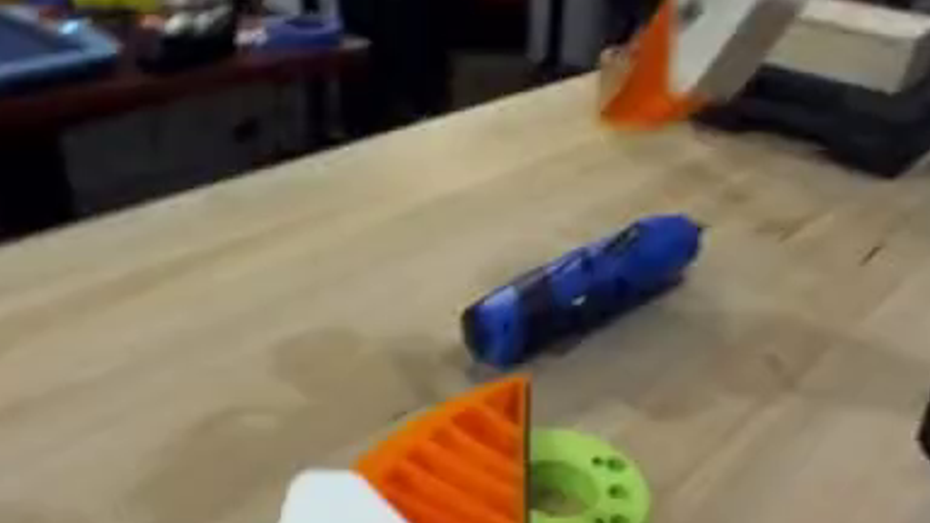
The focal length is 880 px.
How much jaw opening does the blue screwdriver require? Round it. Say it as you would aloud.
=> Five centimetres
Need depth of the lime-green disc from the camera. Round it. Say it as you would aloud.
=> Forty-one centimetres
How long would a straight line from the blue screwdriver at (x=580, y=289) to the lime-green disc at (x=584, y=507) be? Round it. Say it as you would aloud.
=> Sixteen centimetres
